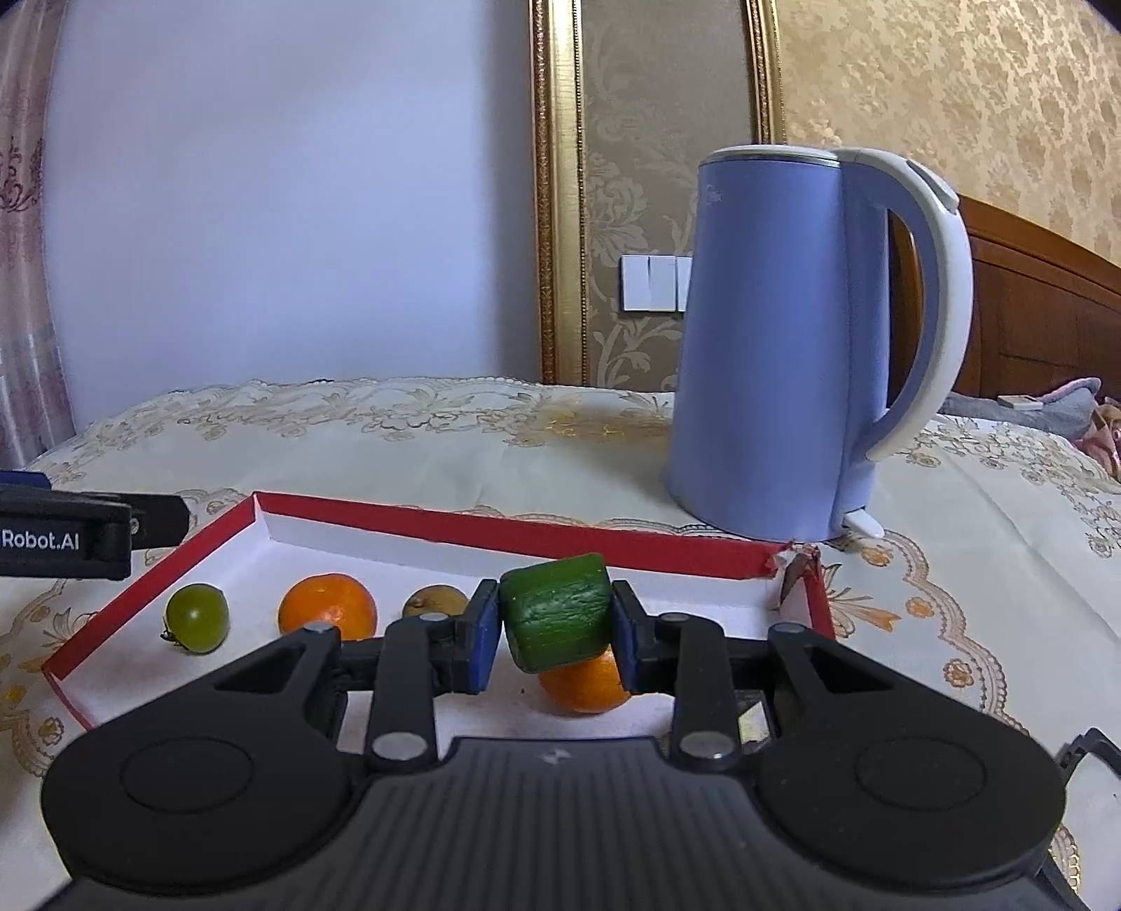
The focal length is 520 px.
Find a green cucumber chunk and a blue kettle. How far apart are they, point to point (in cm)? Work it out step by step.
Green cucumber chunk: at (554, 605), depth ≈ 13.1 cm
Blue kettle: at (784, 422), depth ≈ 27.5 cm
Difference in the image plane ≈ 14.3 cm
Depth difference = 27.5 - 13.1 = 14.4 cm
Total distance = √(difference in the image plane² + depth difference²) = √(14.3² + 14.4²) = 20.3 cm
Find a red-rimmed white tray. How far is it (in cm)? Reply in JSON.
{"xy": [254, 551], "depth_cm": 29.3}
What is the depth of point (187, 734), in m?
0.049
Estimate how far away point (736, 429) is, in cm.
29.2
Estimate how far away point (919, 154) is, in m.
0.717
